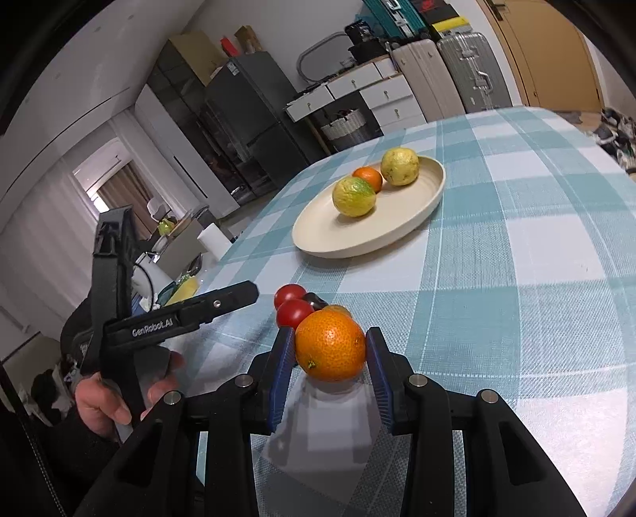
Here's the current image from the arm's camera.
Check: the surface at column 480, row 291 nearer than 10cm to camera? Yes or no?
no
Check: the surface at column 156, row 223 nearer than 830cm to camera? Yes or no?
yes
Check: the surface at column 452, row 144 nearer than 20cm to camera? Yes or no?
no
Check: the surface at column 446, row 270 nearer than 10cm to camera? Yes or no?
no
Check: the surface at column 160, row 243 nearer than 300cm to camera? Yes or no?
yes
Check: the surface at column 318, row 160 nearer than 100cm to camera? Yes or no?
no
